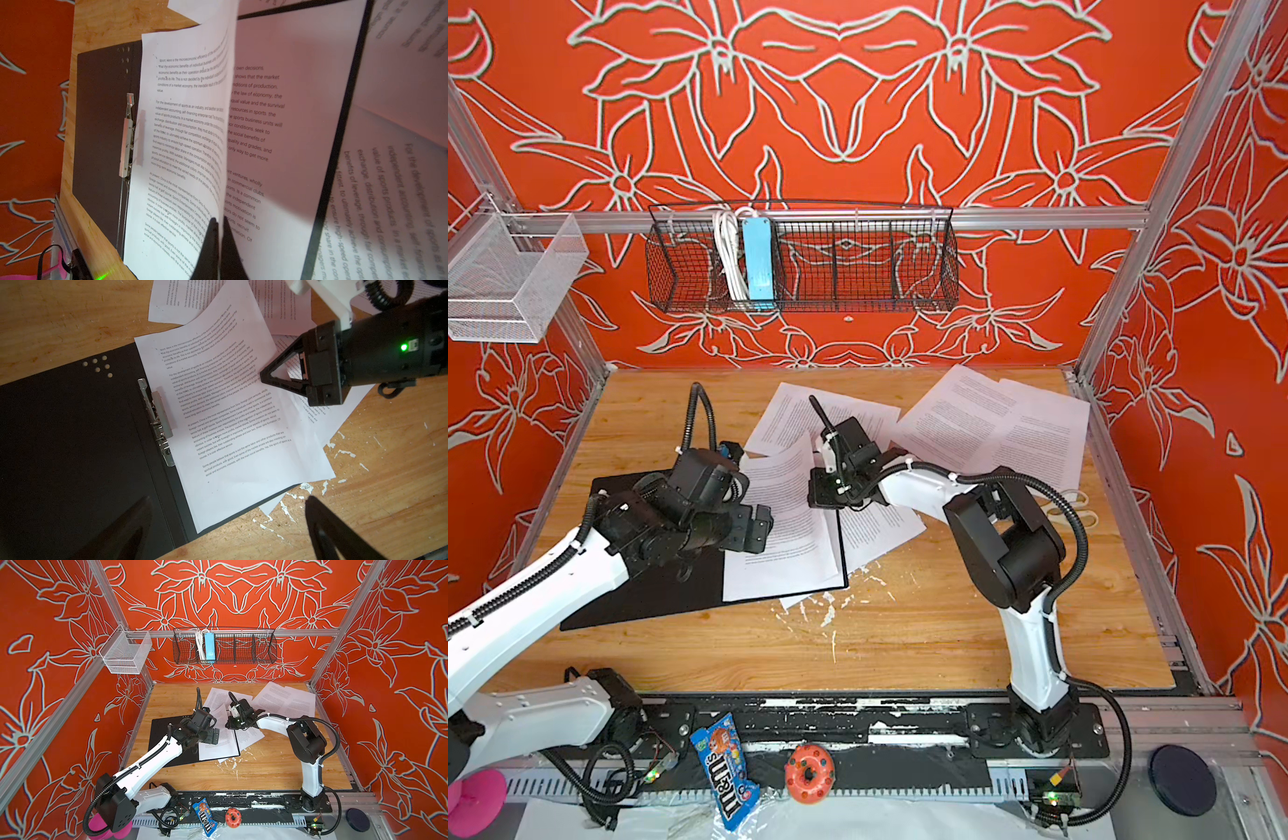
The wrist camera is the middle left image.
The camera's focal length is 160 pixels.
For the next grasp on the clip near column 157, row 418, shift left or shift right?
I'd say left.

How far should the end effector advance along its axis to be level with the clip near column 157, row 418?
Approx. 16.1 cm.

